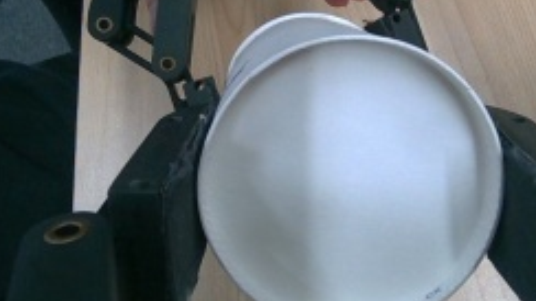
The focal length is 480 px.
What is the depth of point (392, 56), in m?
0.085
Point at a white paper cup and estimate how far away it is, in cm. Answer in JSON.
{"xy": [352, 163], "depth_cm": 8.7}
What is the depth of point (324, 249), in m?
0.088
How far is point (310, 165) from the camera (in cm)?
8.7
